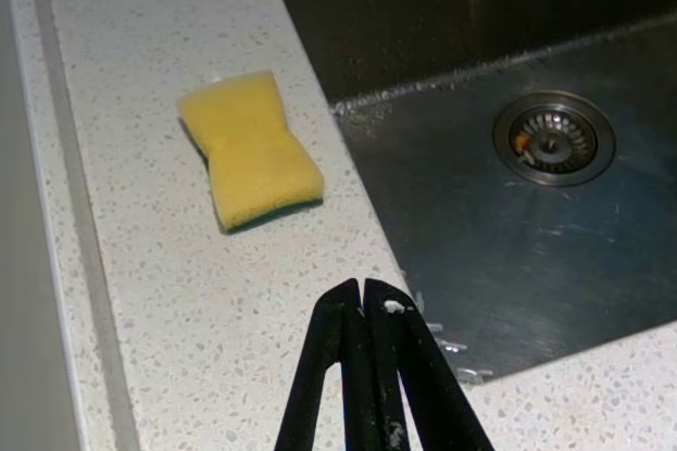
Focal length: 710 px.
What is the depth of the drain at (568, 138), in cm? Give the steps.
True size ≈ 11.6 cm
Endpoints: (493, 138), (613, 138)
Apparent size = 613 - 493 = 120 px
Distance = focal length * true size / apparent size = 710 * 11.6 / 120 = 68.6 cm
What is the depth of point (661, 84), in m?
0.707
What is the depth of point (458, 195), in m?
0.683
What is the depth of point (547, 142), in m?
0.696
